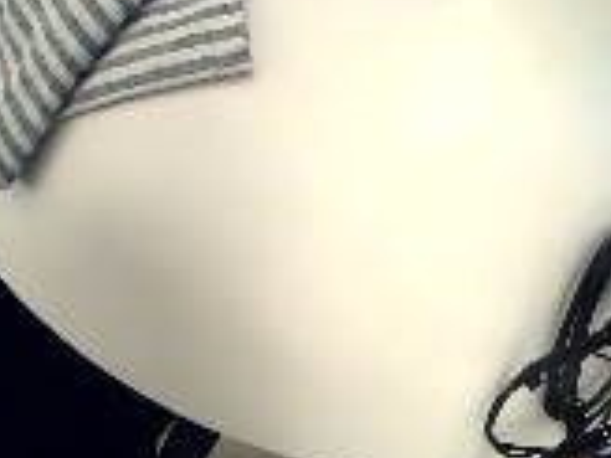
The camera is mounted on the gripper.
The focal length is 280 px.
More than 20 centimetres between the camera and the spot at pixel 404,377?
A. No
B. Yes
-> A.
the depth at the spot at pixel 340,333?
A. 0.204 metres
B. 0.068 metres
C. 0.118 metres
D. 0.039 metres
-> C.
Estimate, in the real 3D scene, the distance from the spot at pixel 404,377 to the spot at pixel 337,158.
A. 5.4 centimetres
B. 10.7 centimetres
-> B.
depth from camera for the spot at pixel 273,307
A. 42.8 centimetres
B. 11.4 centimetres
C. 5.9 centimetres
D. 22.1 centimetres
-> B.
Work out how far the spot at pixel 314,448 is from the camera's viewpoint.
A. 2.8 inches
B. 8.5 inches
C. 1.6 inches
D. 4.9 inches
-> D.
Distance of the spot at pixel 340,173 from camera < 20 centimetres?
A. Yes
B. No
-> A.
